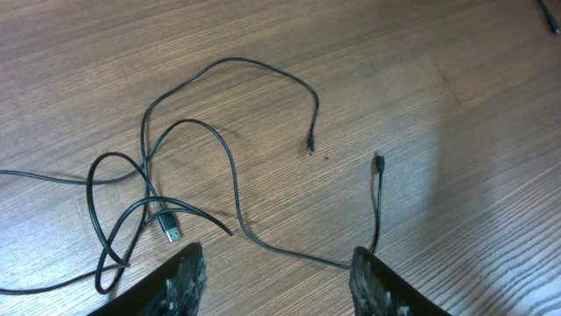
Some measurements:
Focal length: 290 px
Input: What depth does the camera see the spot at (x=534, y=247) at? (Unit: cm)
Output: 34.5 cm.
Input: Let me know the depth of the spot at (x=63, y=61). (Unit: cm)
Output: 32.8 cm.
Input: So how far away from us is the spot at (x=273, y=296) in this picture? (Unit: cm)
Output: 28.8 cm.
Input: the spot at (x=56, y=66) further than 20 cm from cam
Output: Yes.
